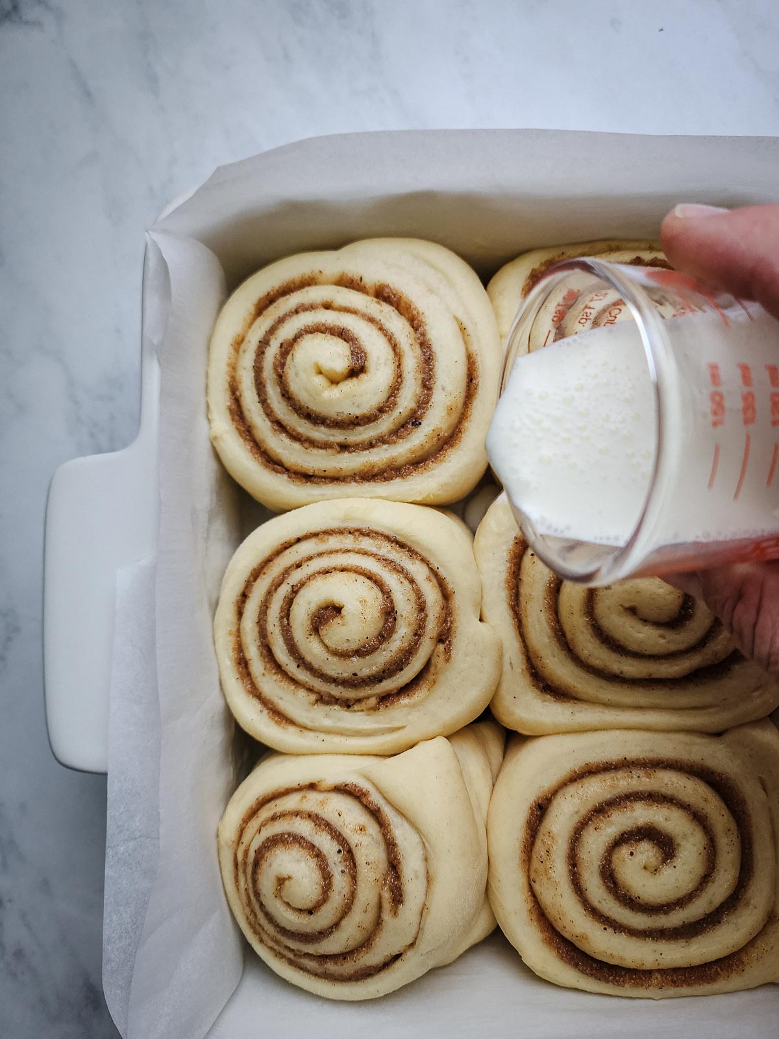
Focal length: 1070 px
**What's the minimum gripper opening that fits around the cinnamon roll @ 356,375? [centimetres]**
9.0 centimetres

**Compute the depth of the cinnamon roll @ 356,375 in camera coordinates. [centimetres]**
31.6 centimetres

